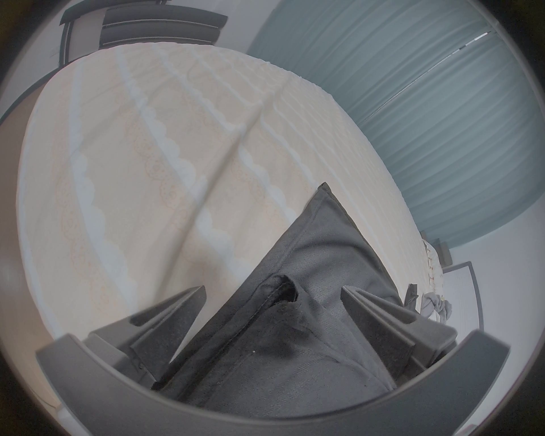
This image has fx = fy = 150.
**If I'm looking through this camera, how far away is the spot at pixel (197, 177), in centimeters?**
Its depth is about 10.9 cm.

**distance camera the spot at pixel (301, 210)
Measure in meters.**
Depth: 0.167 m.

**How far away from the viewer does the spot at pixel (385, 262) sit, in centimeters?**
The spot at pixel (385, 262) sits about 26.0 cm away.

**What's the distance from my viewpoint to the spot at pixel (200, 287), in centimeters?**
About 8.2 cm from the camera.

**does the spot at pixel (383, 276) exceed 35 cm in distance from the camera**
No.

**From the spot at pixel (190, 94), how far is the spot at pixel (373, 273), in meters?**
roughly 0.367 m

